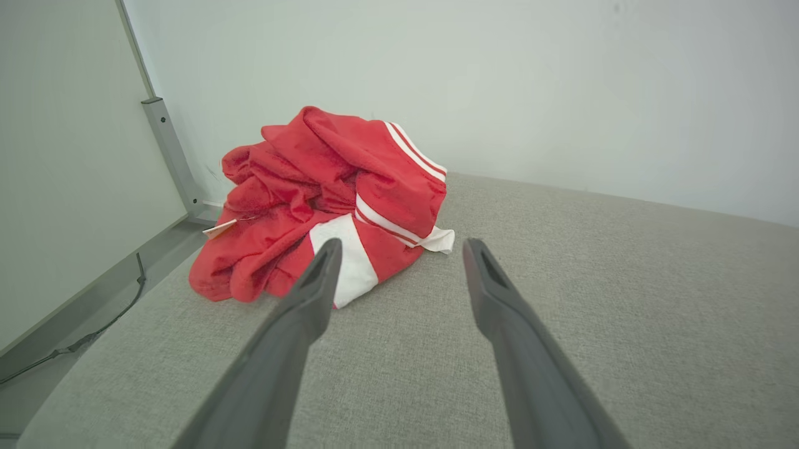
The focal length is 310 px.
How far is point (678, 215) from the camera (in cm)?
37.9
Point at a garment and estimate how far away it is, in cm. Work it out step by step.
Pixel: (337, 178)
Opposite edges: (226, 201), (437, 214)
Apparent size = sqrt((437 - 226)**2 + (214 - 201)**2) = 211 px
Real size ~ 17.4 cm
Distance from the camera = focal length * real size / apparent size = 310 * 17.4 / 211 = 25.6 cm
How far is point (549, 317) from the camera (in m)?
0.23
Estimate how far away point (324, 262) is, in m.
0.09
